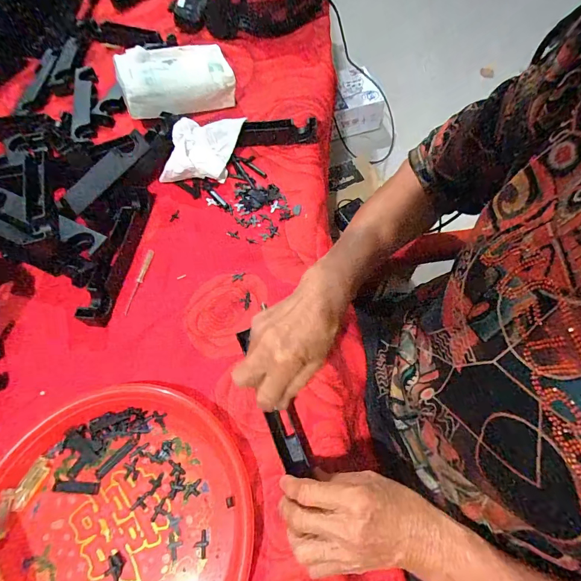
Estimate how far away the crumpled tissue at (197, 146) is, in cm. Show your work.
Edges: (159, 181), (245, 119)
Real size parallel to the image plane ~ 15.2 cm
Size in pixels = sqrt((245 - 159)**2 + (181 - 119)**2) = 106 px
Focal length ~ 360 px
Depth = focal length * real size / size in pixels = 360 * 15.2 / 106 = 51.6 cm
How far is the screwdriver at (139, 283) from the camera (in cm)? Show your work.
Edges: (151, 250), (125, 316)
Real size parallel to the image plane ~ 8.8 cm
Size in pixels = sqrt((151 - 125)**2 + (316 - 250)**2) = 71 px
Depth = focal length * real size / size in pixels = 360 * 8.8 / 71 = 44.6 cm
